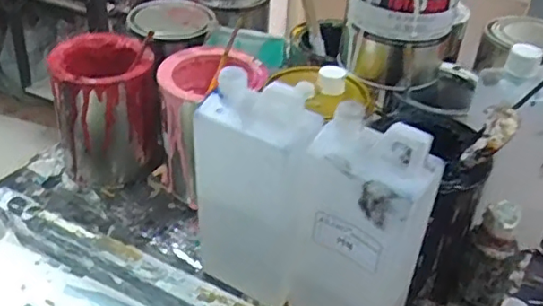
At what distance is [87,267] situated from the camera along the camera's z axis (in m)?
0.561

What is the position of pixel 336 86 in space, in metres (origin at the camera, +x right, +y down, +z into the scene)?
(0.063, -0.064, 0.573)

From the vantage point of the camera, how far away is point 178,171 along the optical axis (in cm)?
64.3

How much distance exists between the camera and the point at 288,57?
0.673 meters

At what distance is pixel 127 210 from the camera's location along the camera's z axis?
2.186 ft

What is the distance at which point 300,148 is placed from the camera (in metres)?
0.450

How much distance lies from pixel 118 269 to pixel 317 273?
17.7 cm

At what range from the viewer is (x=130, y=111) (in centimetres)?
64.9

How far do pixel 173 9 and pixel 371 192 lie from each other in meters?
0.424

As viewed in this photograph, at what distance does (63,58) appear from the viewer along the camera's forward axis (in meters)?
0.653

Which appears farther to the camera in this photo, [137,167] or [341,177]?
[137,167]

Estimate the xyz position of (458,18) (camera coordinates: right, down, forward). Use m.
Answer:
(0.246, -0.177, 0.780)

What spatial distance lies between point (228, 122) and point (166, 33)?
26.7cm

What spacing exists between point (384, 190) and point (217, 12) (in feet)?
1.348

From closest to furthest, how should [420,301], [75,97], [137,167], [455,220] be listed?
[455,220], [420,301], [75,97], [137,167]

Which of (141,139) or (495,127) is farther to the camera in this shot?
(141,139)

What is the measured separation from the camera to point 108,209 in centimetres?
66.7

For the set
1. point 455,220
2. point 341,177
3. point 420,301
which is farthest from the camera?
point 420,301

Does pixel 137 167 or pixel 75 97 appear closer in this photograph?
pixel 75 97

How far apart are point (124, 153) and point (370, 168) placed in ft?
1.117

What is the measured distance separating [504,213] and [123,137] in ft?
1.323

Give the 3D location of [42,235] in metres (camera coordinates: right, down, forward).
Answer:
(-0.219, 0.079, 0.577)

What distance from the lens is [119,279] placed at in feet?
1.781
